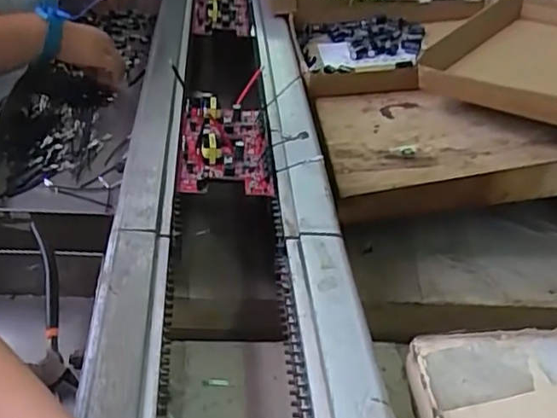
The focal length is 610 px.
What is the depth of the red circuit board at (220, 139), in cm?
65.4
